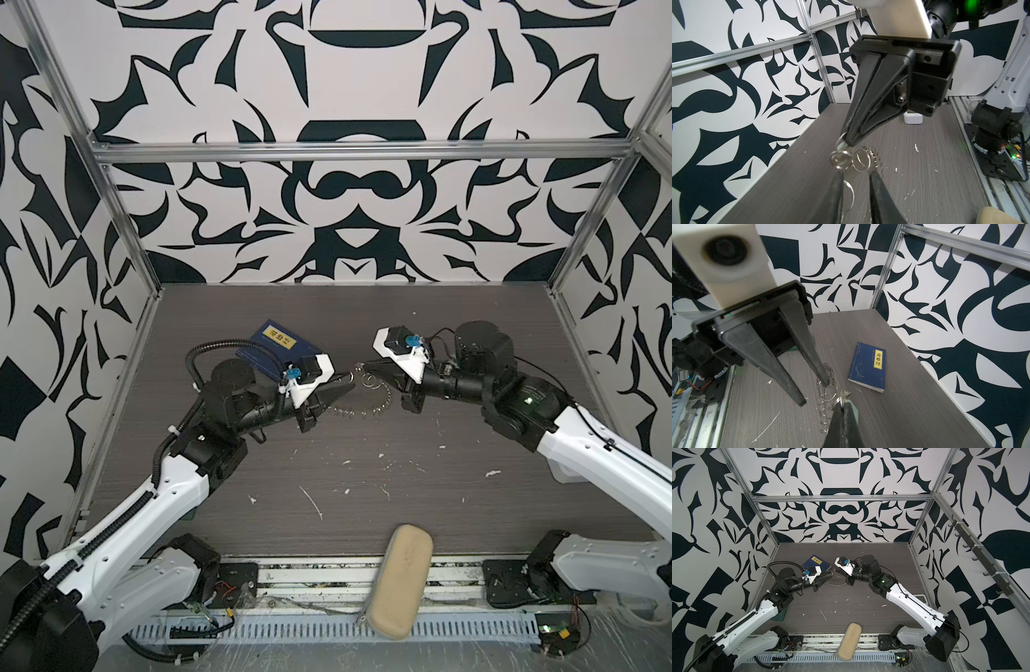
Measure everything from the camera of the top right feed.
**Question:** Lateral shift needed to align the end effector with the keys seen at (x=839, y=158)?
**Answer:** Left: 1.3 cm.

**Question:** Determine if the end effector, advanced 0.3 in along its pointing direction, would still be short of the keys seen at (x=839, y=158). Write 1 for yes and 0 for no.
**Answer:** 1

